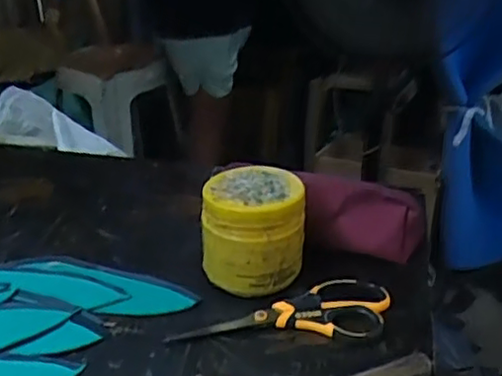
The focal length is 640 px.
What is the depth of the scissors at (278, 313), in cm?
58.7
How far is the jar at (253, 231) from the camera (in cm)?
61.3
